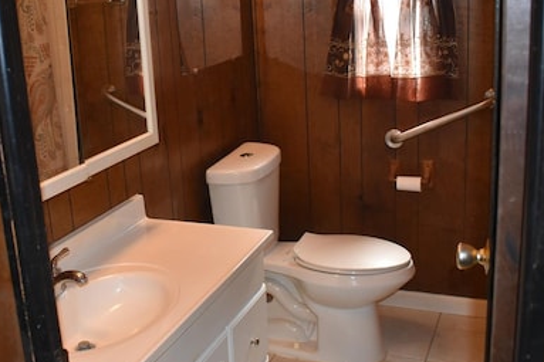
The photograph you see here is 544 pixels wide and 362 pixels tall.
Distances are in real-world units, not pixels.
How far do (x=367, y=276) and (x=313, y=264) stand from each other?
0.20 m

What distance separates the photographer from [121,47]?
81.9 inches

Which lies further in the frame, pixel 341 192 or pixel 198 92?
pixel 341 192

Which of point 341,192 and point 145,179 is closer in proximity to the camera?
point 145,179

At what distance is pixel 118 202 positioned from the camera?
212cm

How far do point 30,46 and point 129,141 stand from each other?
1.67ft

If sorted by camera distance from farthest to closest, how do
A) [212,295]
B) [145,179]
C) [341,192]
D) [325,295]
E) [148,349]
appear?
[341,192]
[325,295]
[145,179]
[212,295]
[148,349]

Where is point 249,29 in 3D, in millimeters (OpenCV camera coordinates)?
(-97, -644, 3069)

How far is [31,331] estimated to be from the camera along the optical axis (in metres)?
0.98

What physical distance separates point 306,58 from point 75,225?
4.84 ft

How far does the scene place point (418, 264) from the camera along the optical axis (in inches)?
128

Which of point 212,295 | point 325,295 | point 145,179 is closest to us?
point 212,295

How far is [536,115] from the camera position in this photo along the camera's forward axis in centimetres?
81

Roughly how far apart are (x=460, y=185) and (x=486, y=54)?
543 mm

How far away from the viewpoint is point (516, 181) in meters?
0.85

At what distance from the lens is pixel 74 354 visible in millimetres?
1472

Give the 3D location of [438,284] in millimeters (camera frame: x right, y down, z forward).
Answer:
(718, 450, 3259)

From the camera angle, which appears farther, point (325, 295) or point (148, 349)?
point (325, 295)

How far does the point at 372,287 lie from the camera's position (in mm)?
2669

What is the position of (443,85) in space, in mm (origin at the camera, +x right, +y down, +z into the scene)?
(658, -367, 2864)

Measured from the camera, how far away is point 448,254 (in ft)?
10.4

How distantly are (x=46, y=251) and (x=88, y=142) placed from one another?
101 centimetres

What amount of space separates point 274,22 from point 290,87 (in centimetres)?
29
